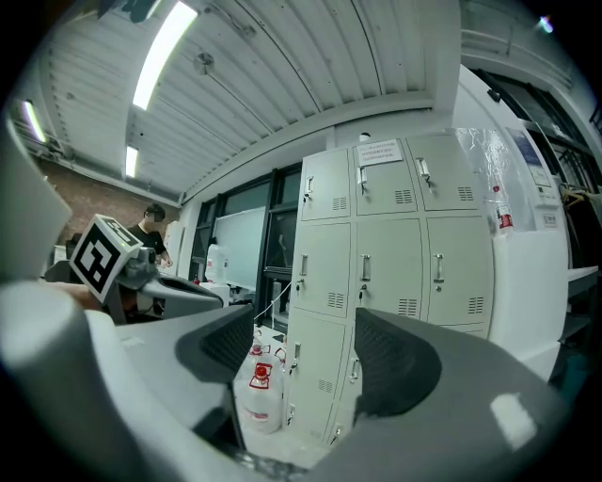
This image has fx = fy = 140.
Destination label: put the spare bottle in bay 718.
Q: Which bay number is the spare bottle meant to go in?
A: The spare bottle should go in bay 718.
Q: Are the camera and the lockers at column 377, row 245 less than 1000 millimeters apart? Reply YES or NO.
A: YES
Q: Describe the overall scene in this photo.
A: A wide, fisheye view from a gripper shows an indoor room with a bank of pale metal lockers and large plastic bottles on the floor beside it. Someone in dark clothing is on the left near a cube with a black-and-white marker, and strip lights hang from a ribbed ceiling. Dark-framed windows and a wall with a clear plastic sheet are also visible.
Q: Can you tell how far the surface at column 426, row 283 is from the camera, in mm? Reply in plain English.
A: About 420 millimeters.
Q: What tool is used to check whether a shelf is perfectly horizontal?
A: A spirit level.
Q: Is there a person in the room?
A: Yes, on the left.
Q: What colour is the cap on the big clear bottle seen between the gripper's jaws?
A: Red.
